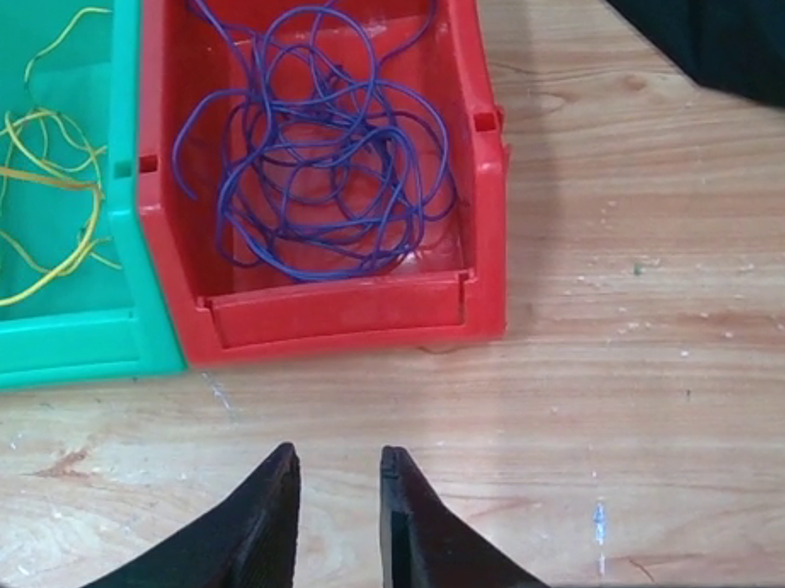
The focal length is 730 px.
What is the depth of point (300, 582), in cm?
28.0
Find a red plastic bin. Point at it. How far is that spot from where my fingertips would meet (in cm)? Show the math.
Where the fingertips would meet: at (341, 467), depth ≈ 14.9 cm
Red plastic bin: at (249, 316), depth ≈ 26.6 cm
Ahead = object depth - fingertip depth = 26.6 - 14.9 = 11.7 cm
Right of the fingertips ≈ -3.8 cm
Down from the fingertips ≈ -3.9 cm
Straight-line distance = sqrt(ahead^2 + right^2 + down^2) = sqrt(11.7^2 + (-3.8)^2 + (-3.9)^2) = 12.9 cm
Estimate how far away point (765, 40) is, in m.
0.279
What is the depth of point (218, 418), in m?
0.302
